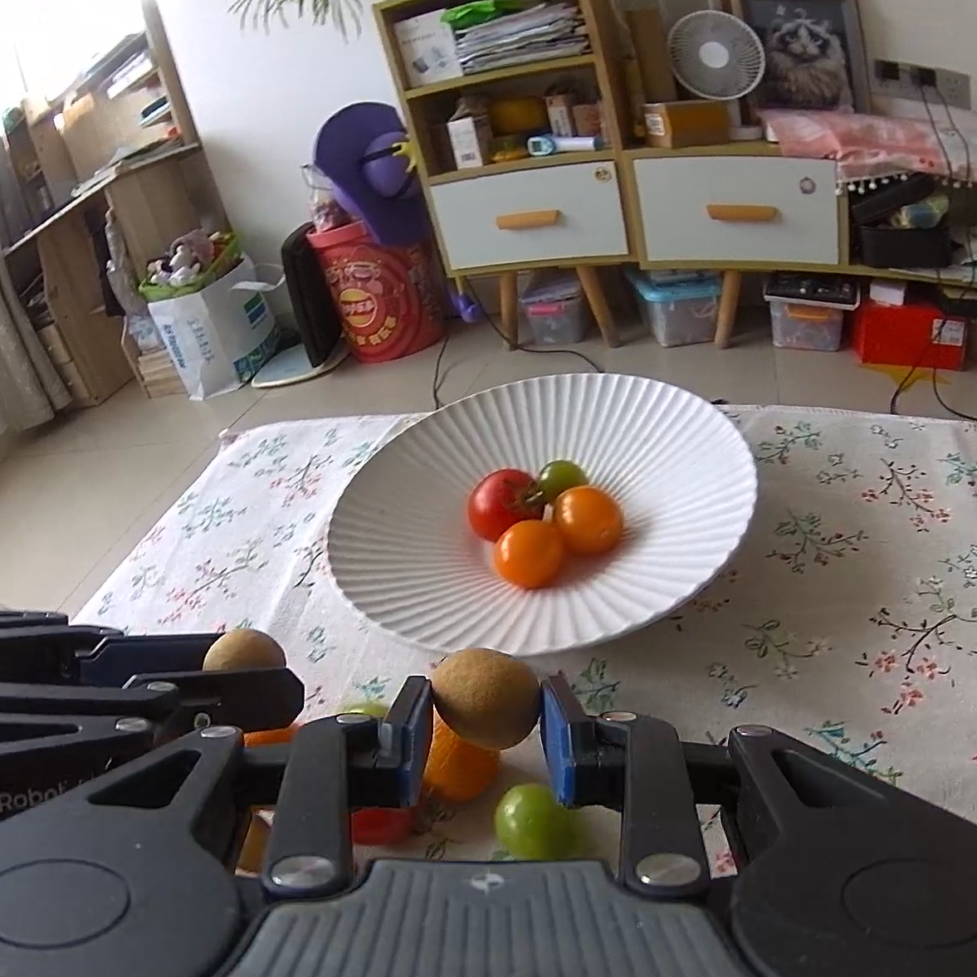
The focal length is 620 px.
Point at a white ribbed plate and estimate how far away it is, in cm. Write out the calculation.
Location: (408, 562)
Endpoints: (329, 558), (755, 473)
Apparent size = sqrt((755 - 329)**2 + (558 - 473)**2) = 434 px
Physical size ~ 19.8 cm
Distance from the camera = focal length * physical size / apparent size = 620 * 19.8 / 434 = 28.3 cm
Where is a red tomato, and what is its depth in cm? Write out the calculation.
Location: (500, 498)
Endpoints: (468, 520), (534, 486)
Apparent size = sqrt((534 - 468)**2 + (520 - 486)**2) = 74 px
Physical size ~ 3.7 cm
Distance from the camera = focal length * physical size / apparent size = 620 * 3.7 / 74 = 31.0 cm
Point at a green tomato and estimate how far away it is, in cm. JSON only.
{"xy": [533, 824], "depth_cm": 18.3}
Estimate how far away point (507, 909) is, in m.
0.051
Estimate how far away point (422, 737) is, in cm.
11.1
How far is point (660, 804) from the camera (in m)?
0.069
